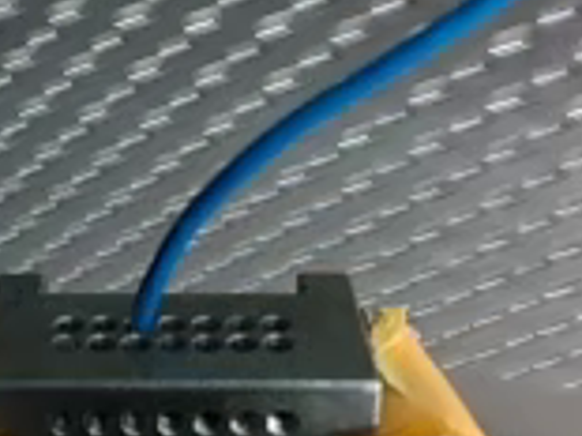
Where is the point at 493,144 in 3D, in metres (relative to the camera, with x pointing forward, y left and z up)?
(0.322, -0.056, 0.020)

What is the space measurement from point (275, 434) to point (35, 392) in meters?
0.024

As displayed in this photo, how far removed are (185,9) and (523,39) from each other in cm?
8.7

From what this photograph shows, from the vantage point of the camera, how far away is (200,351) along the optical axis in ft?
0.382

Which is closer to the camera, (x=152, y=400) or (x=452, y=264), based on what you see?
(x=152, y=400)

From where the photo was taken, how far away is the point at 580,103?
0.305 m

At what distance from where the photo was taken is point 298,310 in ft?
0.405

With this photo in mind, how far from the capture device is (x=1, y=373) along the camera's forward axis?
11.0cm

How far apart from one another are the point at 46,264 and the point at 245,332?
0.999 feet

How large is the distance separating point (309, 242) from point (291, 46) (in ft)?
0.277

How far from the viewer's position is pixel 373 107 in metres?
0.318

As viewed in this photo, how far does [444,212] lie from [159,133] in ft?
0.293

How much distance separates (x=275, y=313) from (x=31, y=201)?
0.904 ft

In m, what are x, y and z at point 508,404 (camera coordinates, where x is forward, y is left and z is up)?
(0.420, -0.077, -0.066)

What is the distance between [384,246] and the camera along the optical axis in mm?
365

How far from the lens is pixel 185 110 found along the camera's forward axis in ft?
1.097

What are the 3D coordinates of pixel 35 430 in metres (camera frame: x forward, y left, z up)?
(0.111, 0.025, -0.021)

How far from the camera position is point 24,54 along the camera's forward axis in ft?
1.078

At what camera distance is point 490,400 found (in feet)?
1.383
